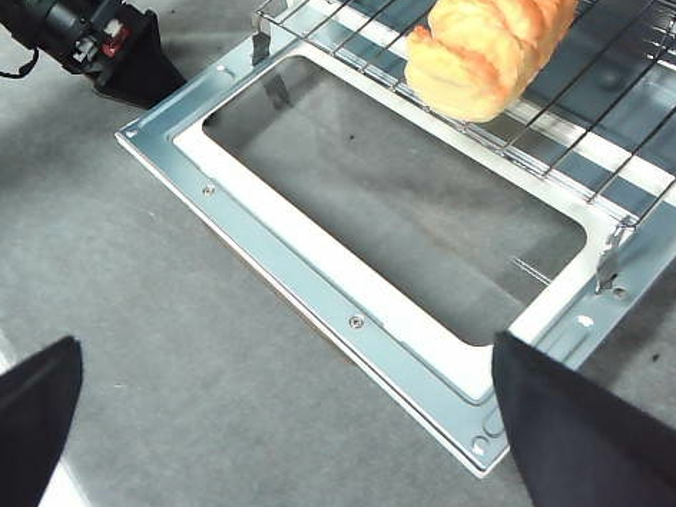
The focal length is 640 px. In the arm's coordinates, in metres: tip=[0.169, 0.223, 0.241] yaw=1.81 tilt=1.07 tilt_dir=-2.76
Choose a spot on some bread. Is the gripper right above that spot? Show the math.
Bread: at (499, 23)
Going straight down, the gripper lands: below the picture
Offset right in the picture ≈ 0.078 m
Offset up in the picture ≈ 0.193 m
Picture right, in the arm's axes = (cos(yaw), sin(yaw)) = (cos(1.81), sin(1.81)) = (-0.237, 0.972)
Picture up, in the arm's axes = (-sin(yaw), cos(yaw)) = (-0.972, -0.237)
Move = offset right * picture right + offset up * picture up = 0.078 * (-0.237, 0.972) + 0.193 * (-0.972, -0.237) = (-0.206, 0.030) m
Goal = tip + move = (0.169, 0.223) + (-0.206, 0.030) = (-0.037, 0.253) m
Distance to move = sqrt((-0.206)^2 + 0.030^2) = 0.208 m
Lined up (within 0.02 m)? 0.208 >= 0.02, so no
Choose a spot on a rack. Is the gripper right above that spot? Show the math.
Rack: at (619, 72)
Going straight down, the gripper lands: below the picture
Offset right in the picture ≈ 0.162 m
Offset up in the picture ≈ 0.257 m
Picture right, in the arm's axes = (cos(yaw), sin(yaw)) = (cos(1.81), sin(1.81)) = (-0.237, 0.972)
Picture up, in the arm's axes = (-sin(yaw), cos(yaw)) = (-0.972, -0.237)
Move = offset right * picture right + offset up * picture up = 0.162 * (-0.237, 0.972) + 0.257 * (-0.972, -0.237) = (-0.288, 0.097) m
Goal = tip + move = (0.169, 0.223) + (-0.288, 0.097) = (-0.119, 0.320) m
Distance to move = sqrt((-0.288)^2 + 0.097^2) = 0.304 m
Lined up (within 0.02 m)? 0.304 >= 0.02, so no
